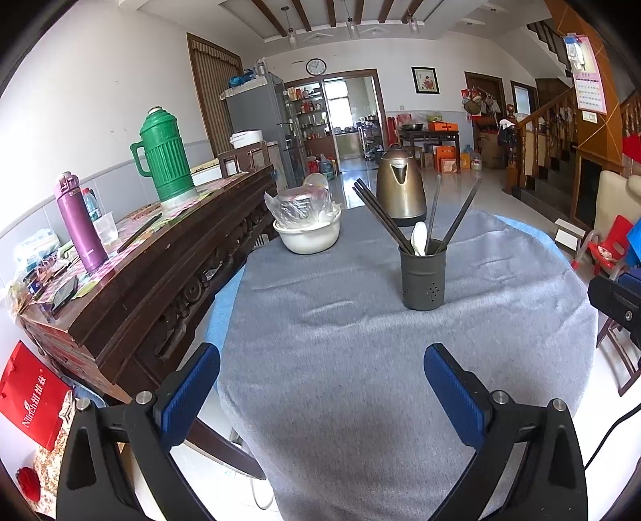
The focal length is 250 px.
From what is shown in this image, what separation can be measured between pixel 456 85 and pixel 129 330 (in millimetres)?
5524

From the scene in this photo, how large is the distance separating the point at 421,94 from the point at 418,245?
4.80 m

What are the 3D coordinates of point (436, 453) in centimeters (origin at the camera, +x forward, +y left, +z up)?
(19.7, -13.0, -19.9)

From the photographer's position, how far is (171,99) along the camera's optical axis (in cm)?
144.8

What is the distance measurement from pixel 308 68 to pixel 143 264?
15.762ft

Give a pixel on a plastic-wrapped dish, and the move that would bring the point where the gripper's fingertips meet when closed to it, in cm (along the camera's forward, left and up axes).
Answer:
(298, 208), offset (43.2, 5.0, 19.1)

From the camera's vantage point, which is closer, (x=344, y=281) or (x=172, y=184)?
(x=344, y=281)

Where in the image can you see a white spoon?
(420, 237)

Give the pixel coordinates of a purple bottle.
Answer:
(82, 227)

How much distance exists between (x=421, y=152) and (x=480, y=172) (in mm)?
1141

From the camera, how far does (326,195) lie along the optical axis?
580mm

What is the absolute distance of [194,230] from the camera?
49.0 cm

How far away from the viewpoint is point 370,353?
34.3cm

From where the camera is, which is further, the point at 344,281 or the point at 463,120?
the point at 463,120

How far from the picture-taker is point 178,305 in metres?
0.44

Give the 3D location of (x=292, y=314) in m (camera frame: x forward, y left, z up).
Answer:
(0.449, 0.051, -0.072)

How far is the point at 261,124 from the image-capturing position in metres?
2.51

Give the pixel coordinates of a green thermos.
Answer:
(164, 160)

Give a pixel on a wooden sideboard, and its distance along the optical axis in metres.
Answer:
(132, 273), 0.311 metres

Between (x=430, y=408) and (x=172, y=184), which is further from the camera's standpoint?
(x=172, y=184)

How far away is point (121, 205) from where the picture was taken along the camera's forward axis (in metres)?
1.11

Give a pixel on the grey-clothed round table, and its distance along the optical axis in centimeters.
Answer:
[361,361], 33.5 centimeters

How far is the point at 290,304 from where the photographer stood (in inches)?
18.60
